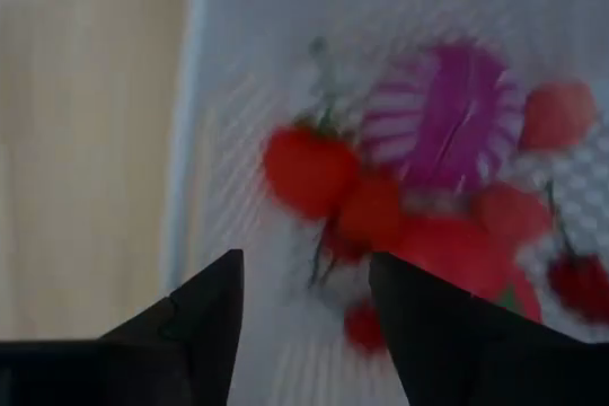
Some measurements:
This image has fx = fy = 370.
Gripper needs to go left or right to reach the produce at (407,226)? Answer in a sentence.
Relative to my fingers, the produce at (407,226) is on my right.

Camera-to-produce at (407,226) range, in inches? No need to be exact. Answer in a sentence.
The camera is separated from the produce at (407,226) by 5 inches.

